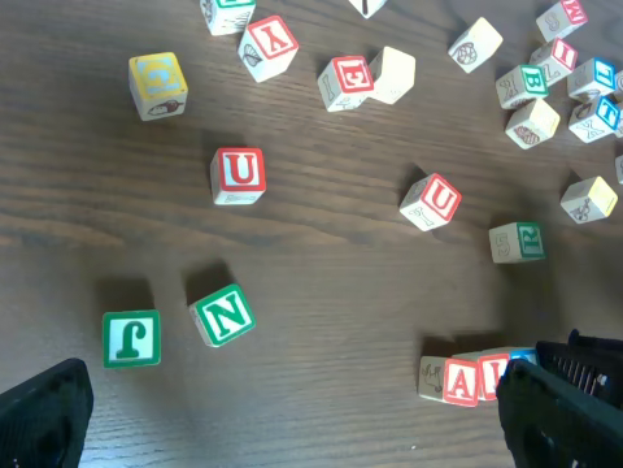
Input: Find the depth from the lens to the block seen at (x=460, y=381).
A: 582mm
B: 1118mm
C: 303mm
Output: C: 303mm
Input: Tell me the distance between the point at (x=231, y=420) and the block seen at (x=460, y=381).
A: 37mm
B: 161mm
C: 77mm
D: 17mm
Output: B: 161mm
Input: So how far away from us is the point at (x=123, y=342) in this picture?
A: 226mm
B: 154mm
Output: A: 226mm
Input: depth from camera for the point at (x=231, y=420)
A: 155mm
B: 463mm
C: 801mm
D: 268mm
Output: D: 268mm
